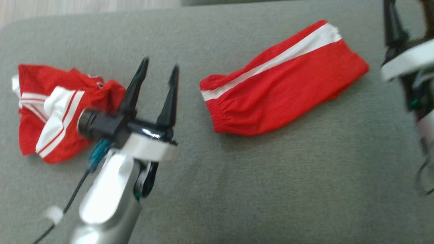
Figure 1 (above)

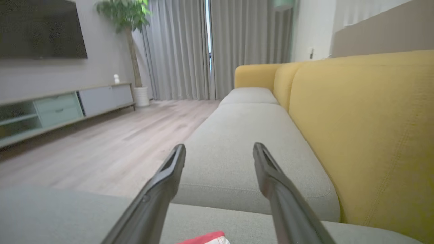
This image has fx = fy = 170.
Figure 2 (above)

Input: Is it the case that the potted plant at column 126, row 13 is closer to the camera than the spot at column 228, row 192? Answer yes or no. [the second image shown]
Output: no
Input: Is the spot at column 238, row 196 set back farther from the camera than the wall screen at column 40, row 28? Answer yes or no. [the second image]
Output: no
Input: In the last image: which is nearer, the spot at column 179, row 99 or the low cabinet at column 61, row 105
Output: The low cabinet at column 61, row 105 is in front.
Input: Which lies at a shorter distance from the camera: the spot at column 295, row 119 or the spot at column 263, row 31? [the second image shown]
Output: the spot at column 295, row 119
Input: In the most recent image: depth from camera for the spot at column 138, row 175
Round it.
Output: About 1.1 meters.
